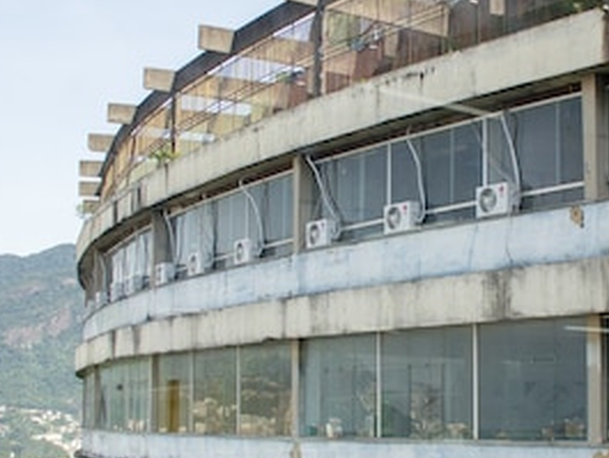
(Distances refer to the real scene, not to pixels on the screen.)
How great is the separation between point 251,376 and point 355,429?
3.16 meters

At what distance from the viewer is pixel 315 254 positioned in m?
19.5

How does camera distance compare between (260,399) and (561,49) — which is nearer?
(561,49)

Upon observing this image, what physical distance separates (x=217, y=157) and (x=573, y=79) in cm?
814

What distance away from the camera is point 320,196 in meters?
20.0

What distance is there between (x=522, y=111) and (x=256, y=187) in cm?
660

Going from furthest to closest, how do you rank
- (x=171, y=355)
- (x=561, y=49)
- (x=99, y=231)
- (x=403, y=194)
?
(x=99, y=231) > (x=171, y=355) > (x=403, y=194) > (x=561, y=49)

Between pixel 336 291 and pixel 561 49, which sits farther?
pixel 336 291

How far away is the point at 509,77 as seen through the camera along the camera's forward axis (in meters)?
15.9

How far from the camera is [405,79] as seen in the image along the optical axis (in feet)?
57.7

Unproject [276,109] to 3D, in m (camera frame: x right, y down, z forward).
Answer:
(-0.44, -1.91, 21.77)

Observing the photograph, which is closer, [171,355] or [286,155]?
[286,155]

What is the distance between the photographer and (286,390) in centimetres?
2019

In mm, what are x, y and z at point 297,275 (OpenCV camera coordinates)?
(-99, 678, 19926)

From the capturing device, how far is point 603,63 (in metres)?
14.7

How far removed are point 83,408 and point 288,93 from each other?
1622 cm

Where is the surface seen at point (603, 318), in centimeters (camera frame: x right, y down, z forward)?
(330, 99, 1473)

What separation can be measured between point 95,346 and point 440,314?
48.2 feet

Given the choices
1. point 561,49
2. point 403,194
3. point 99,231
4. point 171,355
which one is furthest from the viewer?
point 99,231

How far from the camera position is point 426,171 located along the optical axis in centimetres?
1784

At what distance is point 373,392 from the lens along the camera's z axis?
717 inches

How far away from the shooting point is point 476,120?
55.8 ft

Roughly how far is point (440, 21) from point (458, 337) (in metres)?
4.48
